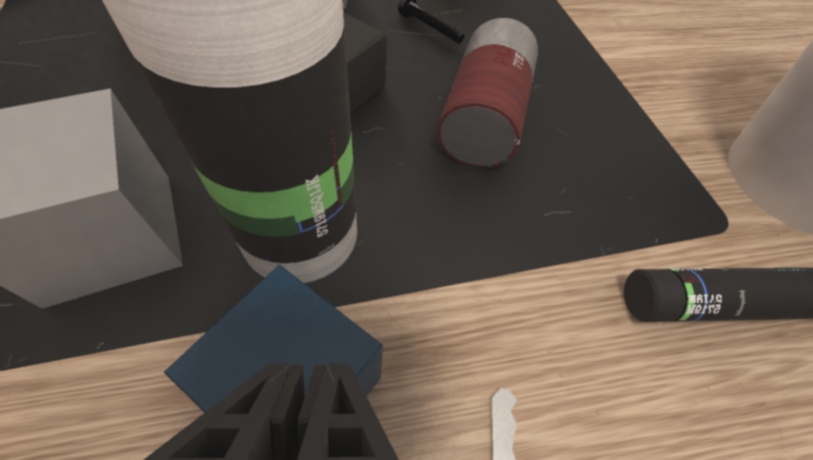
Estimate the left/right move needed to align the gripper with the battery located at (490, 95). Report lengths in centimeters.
5.2 cm to the right.

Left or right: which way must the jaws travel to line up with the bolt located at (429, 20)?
Right.

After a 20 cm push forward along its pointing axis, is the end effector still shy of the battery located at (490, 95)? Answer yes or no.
No.

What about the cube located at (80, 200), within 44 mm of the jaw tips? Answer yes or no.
No.

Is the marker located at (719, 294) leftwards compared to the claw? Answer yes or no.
No.

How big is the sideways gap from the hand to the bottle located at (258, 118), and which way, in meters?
0.011 m to the left.

